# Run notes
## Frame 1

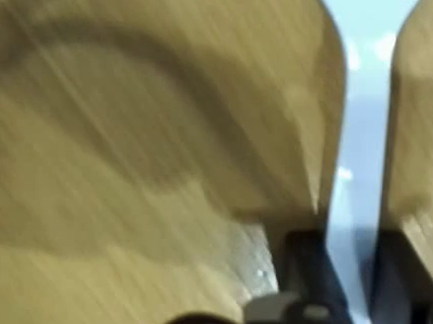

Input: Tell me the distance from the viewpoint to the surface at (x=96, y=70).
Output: Roughly 0.154 m.
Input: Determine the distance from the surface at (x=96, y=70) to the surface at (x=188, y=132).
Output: Roughly 0.023 m.
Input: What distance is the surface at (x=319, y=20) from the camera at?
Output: Roughly 0.152 m.
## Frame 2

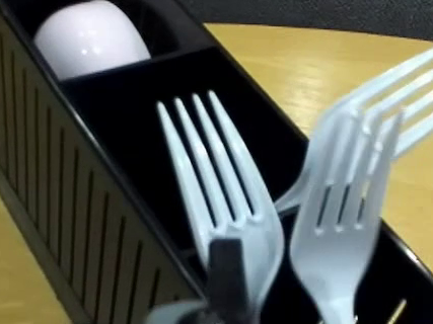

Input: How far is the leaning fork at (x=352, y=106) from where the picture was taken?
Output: Roughly 0.215 m.
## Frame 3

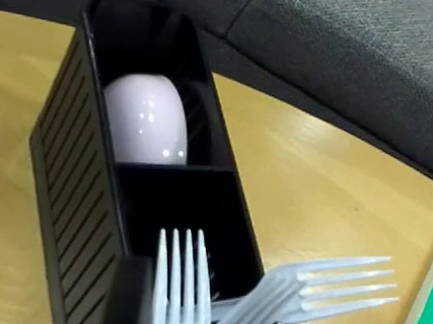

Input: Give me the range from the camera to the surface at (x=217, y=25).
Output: Roughly 0.956 m.
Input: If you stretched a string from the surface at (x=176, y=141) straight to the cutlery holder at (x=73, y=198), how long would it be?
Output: Roughly 0.058 m.
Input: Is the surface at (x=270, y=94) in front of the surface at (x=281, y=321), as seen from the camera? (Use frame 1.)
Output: No.
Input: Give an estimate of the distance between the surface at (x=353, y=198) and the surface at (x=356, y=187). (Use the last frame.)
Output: Roughly 0.013 m.
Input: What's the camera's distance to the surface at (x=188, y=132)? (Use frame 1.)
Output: Roughly 0.160 m.
